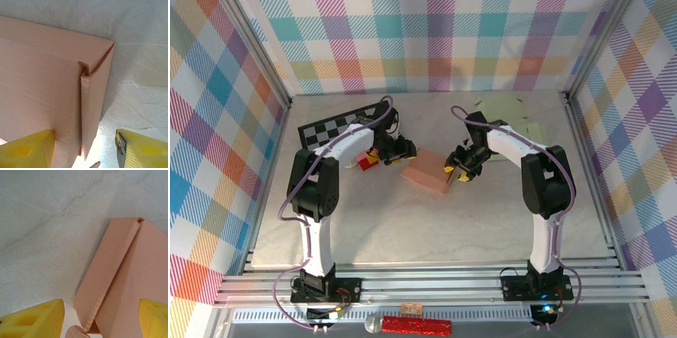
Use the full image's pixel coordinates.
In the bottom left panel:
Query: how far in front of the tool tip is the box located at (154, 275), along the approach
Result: Something like 2.9 centimeters.
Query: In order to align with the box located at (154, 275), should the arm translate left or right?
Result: The answer is right.
